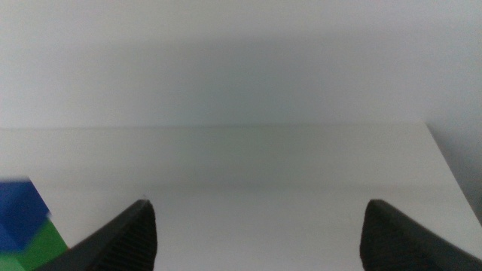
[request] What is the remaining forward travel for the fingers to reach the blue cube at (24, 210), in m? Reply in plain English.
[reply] Measured along the approach axis, the fingertips are short of the blue cube at (24, 210) by 0.173 meters.
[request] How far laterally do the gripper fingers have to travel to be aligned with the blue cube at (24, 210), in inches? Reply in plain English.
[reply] The horizontal offset in the image from the tool tip to the blue cube at (24, 210) is 8.2 inches to the left.
